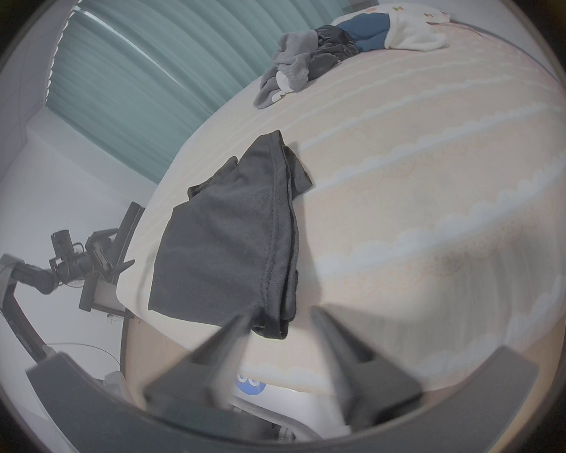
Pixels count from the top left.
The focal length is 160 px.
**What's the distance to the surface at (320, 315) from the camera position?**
~95 mm

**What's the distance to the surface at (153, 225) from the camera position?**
~486 mm

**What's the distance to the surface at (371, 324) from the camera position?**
~78 mm

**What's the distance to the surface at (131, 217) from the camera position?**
~1739 mm

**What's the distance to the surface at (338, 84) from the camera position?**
~216 mm

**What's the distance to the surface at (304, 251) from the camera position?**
~125 mm

